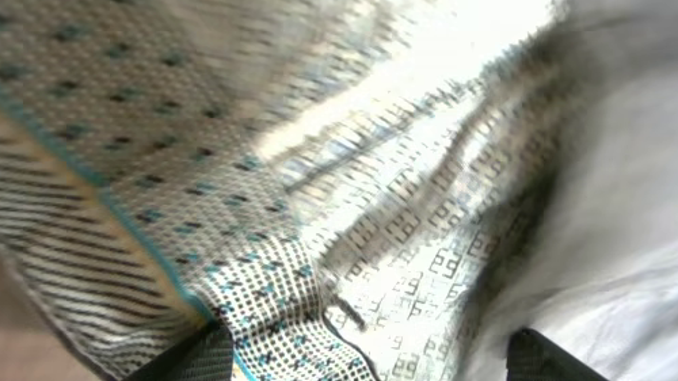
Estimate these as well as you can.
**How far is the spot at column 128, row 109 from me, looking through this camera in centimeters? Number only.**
7.4

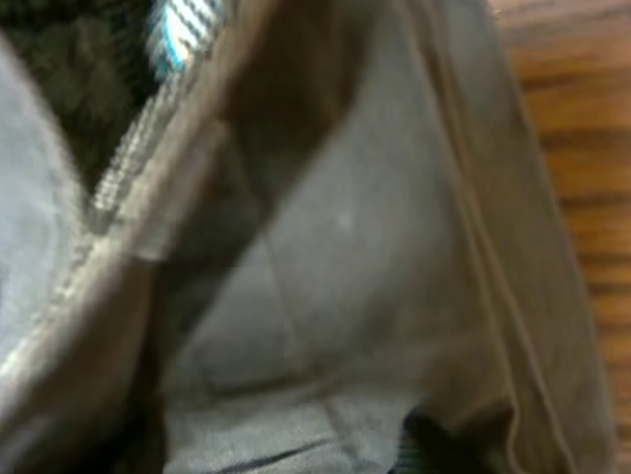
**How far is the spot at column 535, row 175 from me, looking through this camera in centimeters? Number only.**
8.4

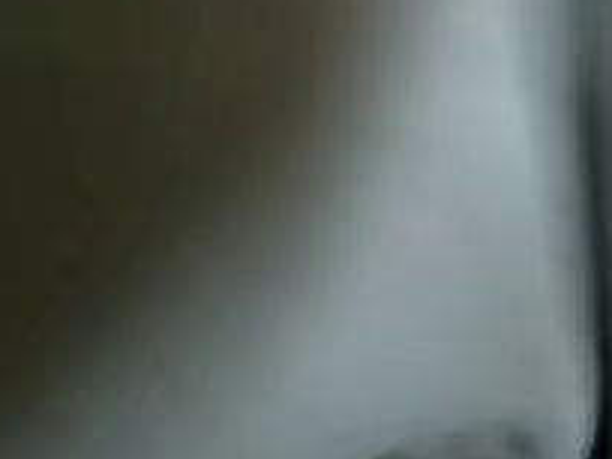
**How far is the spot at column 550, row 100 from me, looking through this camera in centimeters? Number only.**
9.1

